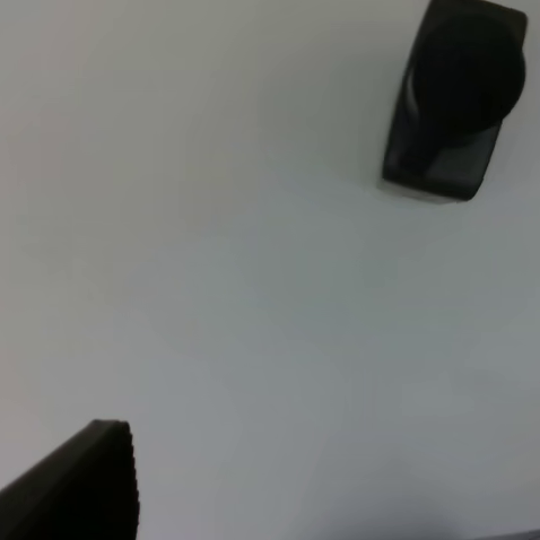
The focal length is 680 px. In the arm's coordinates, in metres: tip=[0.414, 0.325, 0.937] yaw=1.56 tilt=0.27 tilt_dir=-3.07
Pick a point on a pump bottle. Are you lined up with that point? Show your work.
Pump bottle: at (454, 99)
Where the gripper would land: (349, 272)
Gap right in the image ≈ 0.030 m
Gap up in the image ≈ 0.069 m
Image right, in the arm's axes = (cos(yaw), sin(yaw)) = (cos(1.56), sin(1.56)) = (0.011, 1.000)
Image up, in the arm's axes = (-sin(yaw), cos(yaw)) = (-1.000, 0.011)
Move = gap right × image right + gap up × image up = 0.030 × (0.011, 1.000) + 0.069 × (-1.000, 0.011) = (-0.069, 0.031) m
Target = tip + move = (0.414, 0.325) + (-0.069, 0.031) = (0.345, 0.356) m
Distance to move = √((-0.069)² + 0.031²) = 0.076 m
Lined up (within 0.02 m)? 0.076 ≥ 0.02, so no
